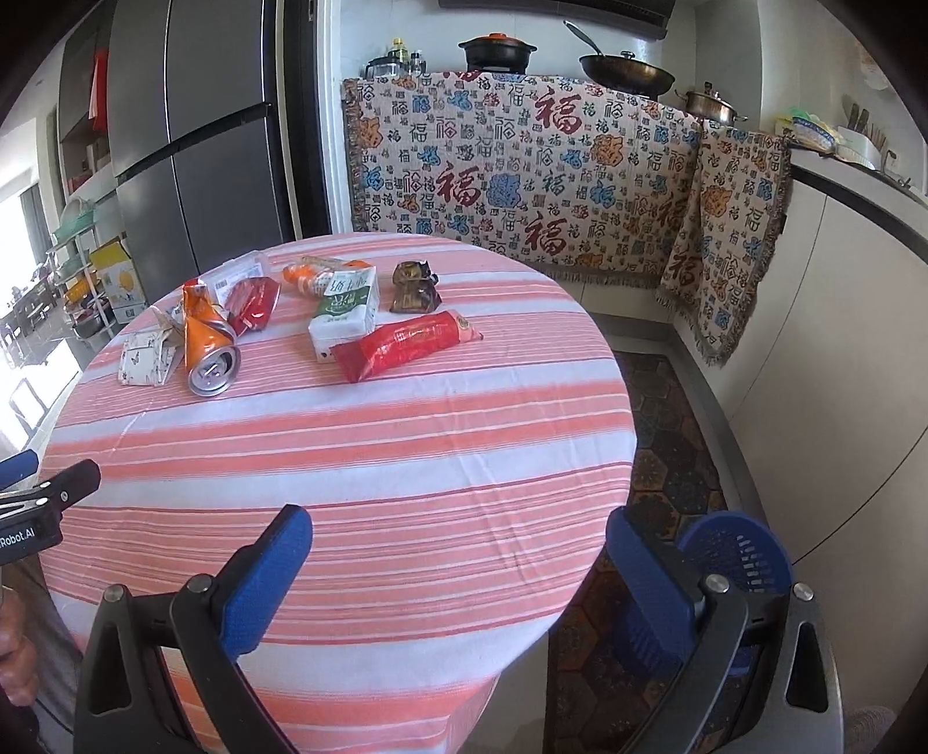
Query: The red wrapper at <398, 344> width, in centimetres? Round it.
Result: The breadth of the red wrapper at <398, 344> is about 3 centimetres.
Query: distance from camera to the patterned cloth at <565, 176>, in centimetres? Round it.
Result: The distance from the camera to the patterned cloth at <565, 176> is 73 centimetres.
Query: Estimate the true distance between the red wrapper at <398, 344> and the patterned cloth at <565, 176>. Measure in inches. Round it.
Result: The red wrapper at <398, 344> and the patterned cloth at <565, 176> are 30 inches apart.
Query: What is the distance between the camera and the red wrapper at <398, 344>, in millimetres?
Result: The distance from the camera to the red wrapper at <398, 344> is 250 millimetres.
